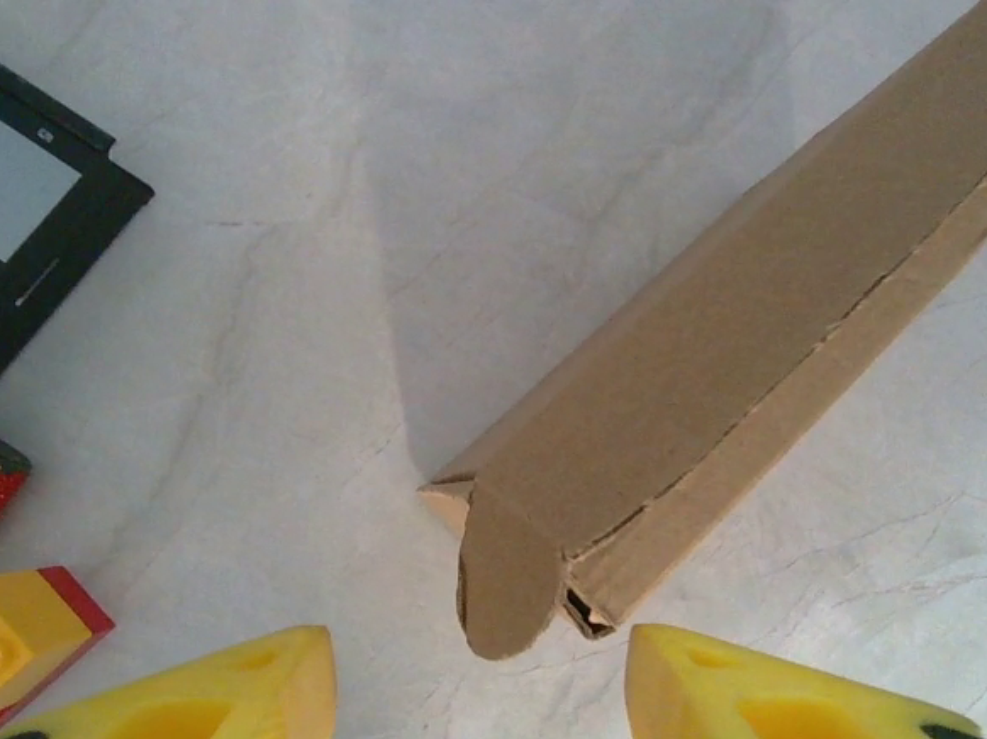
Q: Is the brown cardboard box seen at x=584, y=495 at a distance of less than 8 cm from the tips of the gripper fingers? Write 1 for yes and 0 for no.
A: 1
